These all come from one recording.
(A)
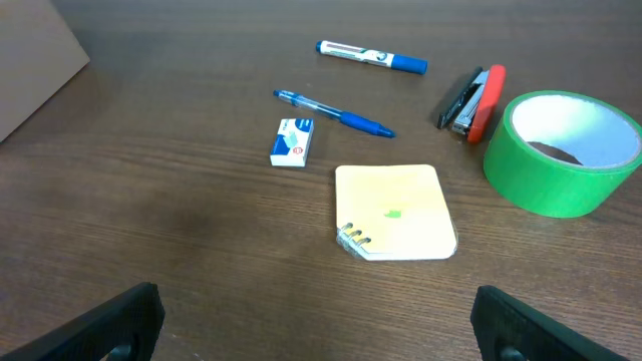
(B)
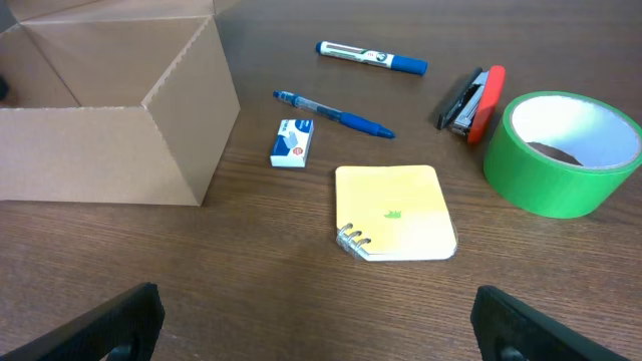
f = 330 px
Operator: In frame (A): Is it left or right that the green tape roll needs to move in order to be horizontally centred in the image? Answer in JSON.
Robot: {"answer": "left"}
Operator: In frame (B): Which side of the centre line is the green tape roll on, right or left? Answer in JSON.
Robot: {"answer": "right"}
